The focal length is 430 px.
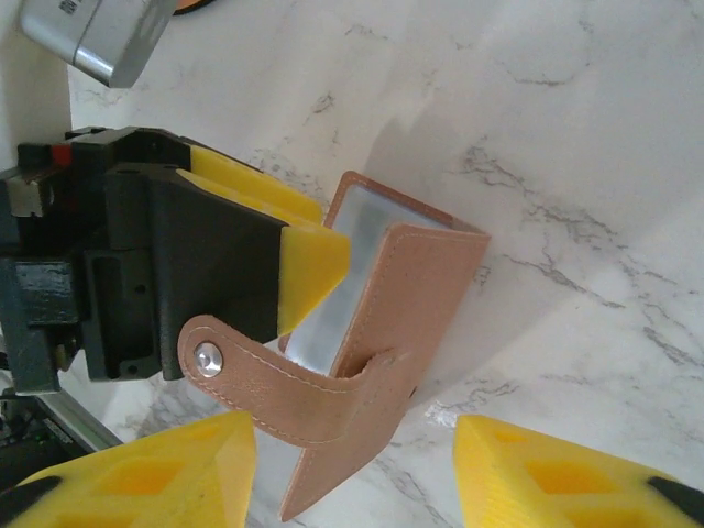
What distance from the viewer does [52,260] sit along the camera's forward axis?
0.107m

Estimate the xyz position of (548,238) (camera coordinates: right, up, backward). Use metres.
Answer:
(0.078, 0.012, -0.172)

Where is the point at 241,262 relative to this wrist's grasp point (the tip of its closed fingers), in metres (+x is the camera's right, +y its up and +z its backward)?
(-0.031, 0.037, -0.026)

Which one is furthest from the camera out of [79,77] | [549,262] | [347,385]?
[79,77]

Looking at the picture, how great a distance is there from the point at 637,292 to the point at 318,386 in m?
0.125

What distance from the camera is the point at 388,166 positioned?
0.677 ft

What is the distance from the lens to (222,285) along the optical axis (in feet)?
0.393

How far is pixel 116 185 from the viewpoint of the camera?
10.7 cm

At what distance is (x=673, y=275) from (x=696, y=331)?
2.1cm

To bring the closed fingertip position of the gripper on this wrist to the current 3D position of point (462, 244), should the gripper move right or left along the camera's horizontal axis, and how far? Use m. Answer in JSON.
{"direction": "right", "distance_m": 0.040}

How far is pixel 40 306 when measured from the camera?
0.358ft

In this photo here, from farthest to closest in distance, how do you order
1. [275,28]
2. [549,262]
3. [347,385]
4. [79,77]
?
[79,77] > [275,28] > [549,262] > [347,385]

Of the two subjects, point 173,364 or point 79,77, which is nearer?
point 173,364

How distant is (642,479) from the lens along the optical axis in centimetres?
6.3

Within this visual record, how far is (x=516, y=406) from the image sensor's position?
0.595 ft

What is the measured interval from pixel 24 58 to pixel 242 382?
4.13 inches

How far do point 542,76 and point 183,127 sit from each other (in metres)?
0.218

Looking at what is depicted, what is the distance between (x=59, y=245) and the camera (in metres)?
0.116

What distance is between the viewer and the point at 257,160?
24.9 cm

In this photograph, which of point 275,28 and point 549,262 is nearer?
point 549,262

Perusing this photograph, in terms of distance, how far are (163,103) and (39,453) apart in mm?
314

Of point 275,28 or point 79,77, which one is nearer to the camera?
point 275,28

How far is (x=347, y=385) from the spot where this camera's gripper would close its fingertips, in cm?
1.9

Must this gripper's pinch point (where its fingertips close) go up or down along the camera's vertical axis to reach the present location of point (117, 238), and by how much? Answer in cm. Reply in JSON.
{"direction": "up", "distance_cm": 4.4}

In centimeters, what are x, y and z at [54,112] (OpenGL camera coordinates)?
(-9.5, 4.9, -13.7)

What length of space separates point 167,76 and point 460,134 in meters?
0.210

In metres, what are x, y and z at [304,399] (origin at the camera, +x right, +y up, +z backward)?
(-0.012, -0.033, -0.108)
